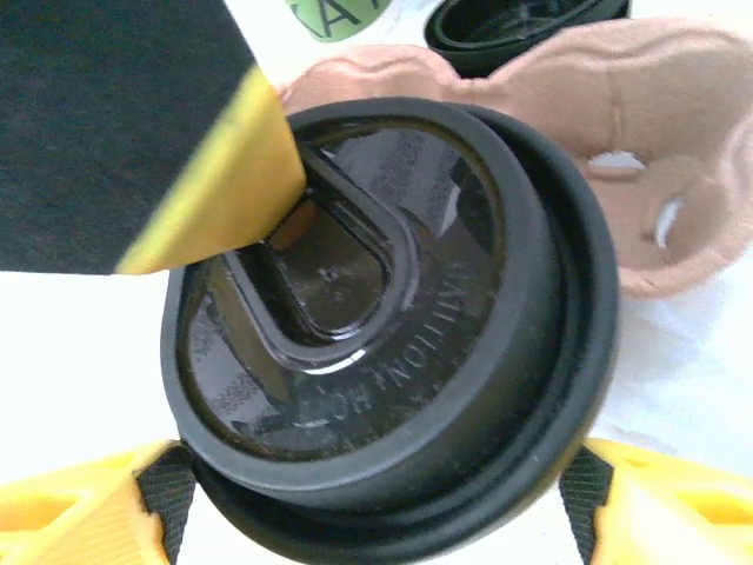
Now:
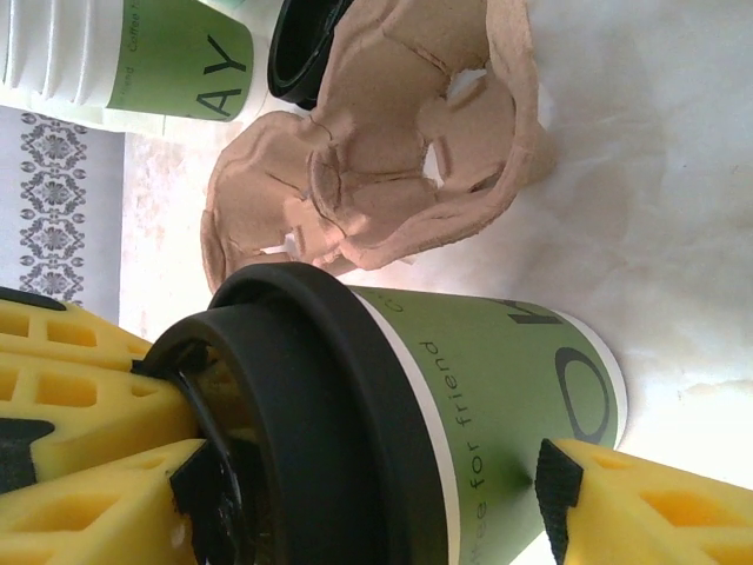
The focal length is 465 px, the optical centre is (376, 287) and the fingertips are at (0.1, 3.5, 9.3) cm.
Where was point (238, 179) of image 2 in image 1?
[335, 80]
